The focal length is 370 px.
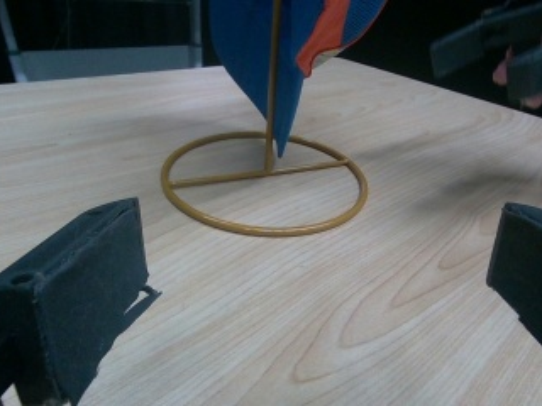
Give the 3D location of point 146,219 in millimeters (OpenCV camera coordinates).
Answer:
(-78, 10, 234)

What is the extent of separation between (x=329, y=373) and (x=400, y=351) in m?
0.036

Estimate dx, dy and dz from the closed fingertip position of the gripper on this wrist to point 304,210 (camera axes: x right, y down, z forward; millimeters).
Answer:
(10, -2, 142)

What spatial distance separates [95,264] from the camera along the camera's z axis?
7.2 centimetres

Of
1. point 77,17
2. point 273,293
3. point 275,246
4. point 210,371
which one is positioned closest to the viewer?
point 210,371

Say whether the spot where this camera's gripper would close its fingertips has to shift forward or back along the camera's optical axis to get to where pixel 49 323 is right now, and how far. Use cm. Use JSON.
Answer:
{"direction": "back", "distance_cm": 5.3}

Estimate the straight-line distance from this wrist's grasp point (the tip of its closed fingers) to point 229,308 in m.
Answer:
0.085

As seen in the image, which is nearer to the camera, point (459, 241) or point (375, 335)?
point (375, 335)

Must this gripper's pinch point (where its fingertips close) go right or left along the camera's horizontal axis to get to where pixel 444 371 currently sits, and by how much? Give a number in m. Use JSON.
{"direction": "right", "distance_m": 0.062}

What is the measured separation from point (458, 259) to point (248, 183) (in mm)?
154

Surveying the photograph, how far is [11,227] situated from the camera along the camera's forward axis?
8.56 inches

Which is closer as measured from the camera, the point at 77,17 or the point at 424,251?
the point at 424,251

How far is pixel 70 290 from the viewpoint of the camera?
65 millimetres

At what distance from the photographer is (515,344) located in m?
0.170

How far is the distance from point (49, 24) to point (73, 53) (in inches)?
7.10

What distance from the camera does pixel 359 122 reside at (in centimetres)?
42.2

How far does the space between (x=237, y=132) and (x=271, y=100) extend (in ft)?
0.338

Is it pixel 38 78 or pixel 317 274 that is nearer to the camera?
pixel 317 274

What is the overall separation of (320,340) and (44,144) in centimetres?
28.0

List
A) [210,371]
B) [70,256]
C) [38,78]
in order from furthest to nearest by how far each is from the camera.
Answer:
1. [38,78]
2. [210,371]
3. [70,256]

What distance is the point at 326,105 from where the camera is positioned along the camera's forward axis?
1.527ft

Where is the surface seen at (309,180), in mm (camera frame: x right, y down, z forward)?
(31, -18, 295)

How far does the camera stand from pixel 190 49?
1.814 metres

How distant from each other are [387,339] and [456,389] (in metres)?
0.034

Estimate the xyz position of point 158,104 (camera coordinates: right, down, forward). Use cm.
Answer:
(-12.7, -11.2, 42.1)

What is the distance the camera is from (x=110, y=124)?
359 millimetres

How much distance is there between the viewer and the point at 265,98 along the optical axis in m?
0.270
